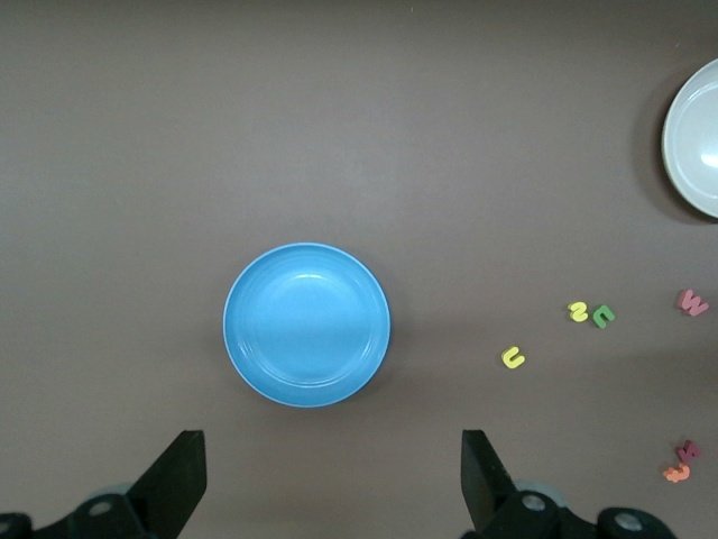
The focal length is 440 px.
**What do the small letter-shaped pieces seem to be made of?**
They seem to be made of plastic or foam.

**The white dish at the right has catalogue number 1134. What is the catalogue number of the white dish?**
It is 1134.

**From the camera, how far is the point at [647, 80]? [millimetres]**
528 millimetres

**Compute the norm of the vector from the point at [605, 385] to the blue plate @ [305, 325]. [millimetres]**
393 millimetres

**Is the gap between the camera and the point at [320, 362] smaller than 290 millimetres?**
no

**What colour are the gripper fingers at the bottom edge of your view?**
The gripper fingers are black.

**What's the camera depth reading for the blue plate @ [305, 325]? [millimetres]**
532 millimetres

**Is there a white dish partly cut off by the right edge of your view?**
Yes, a white dish is partly visible at the right edge.

